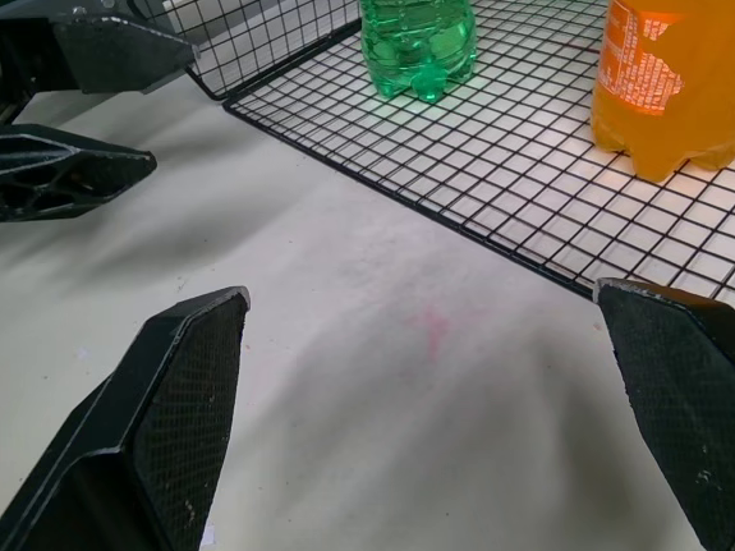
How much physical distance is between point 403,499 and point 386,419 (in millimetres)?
23

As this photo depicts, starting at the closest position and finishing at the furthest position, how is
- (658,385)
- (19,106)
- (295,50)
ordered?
(658,385)
(19,106)
(295,50)

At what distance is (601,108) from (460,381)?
132 mm

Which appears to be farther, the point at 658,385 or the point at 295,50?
the point at 295,50

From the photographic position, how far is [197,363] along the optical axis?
3.02 inches

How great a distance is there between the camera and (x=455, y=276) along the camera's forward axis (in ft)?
0.596

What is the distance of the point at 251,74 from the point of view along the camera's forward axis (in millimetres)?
325

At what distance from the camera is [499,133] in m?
0.239

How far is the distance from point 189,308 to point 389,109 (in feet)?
0.703

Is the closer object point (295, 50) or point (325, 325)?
point (325, 325)

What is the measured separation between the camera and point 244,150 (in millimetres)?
262

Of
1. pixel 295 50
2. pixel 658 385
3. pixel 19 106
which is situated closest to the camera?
pixel 658 385

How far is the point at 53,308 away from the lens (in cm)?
20.3

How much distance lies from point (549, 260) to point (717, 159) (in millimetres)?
82

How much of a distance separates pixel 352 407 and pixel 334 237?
0.255 feet

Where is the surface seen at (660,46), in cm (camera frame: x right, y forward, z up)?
(9.8, 16.8, 7.7)

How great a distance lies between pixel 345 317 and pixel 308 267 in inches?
1.19

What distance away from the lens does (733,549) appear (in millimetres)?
64

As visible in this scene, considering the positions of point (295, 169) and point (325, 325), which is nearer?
point (325, 325)

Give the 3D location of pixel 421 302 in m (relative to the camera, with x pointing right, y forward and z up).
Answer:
(0.019, 0.175, -0.009)

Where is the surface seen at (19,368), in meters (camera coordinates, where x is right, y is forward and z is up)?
(-0.128, 0.184, -0.034)

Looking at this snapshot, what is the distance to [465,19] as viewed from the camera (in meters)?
0.261

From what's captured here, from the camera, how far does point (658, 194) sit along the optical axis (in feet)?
0.636
